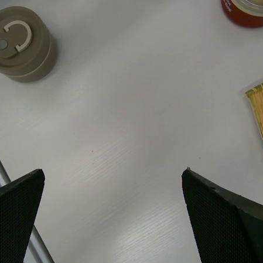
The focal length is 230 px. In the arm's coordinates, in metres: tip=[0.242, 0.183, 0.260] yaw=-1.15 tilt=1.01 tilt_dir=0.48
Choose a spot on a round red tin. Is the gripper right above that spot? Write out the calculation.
Round red tin: at (255, 13)
Where the gripper would land: (125, 173)
Error right in the picture ≈ 0.205 m
Error up in the picture ≈ 0.251 m
Picture right, in the arm's axes = (cos(yaw), sin(yaw)) = (cos(-1.15), sin(-1.15)) = (0.408, -0.913)
Picture up, in the arm's axes = (-sin(yaw), cos(yaw)) = (0.913, 0.408)
Move = error right · picture right + error up · picture up = 0.205 · (0.408, -0.913) + 0.251 · (0.913, 0.408) = (0.313, -0.085) m
Target = tip + move = (0.242, 0.183) + (0.313, -0.085) = (0.555, 0.098) m
Distance to move = √(0.313² + (-0.085)²) = 0.324 m
Lined up (within 0.02 m)? 0.324 ≥ 0.02, so no
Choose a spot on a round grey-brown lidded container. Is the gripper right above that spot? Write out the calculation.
Round grey-brown lidded container: at (16, 42)
Where the gripper would land: (125, 173)
Error right in the picture ≈ -0.179 m
Error up in the picture ≈ 0.213 m
Picture right, in the arm's axes = (cos(yaw), sin(yaw)) = (cos(-1.15), sin(-1.15)) = (0.408, -0.913)
Picture up, in the arm's axes = (-sin(yaw), cos(yaw)) = (0.913, 0.408)
Move = error right · picture right + error up · picture up = -0.179 · (0.408, -0.913) + 0.213 · (0.913, 0.408) = (0.121, 0.250) m
Target = tip + move = (0.242, 0.183) + (0.121, 0.250) = (0.363, 0.433) m
Distance to move = √(0.121² + 0.250²) = 0.278 m
Lined up (within 0.02 m)? 0.278 ≥ 0.02, so no
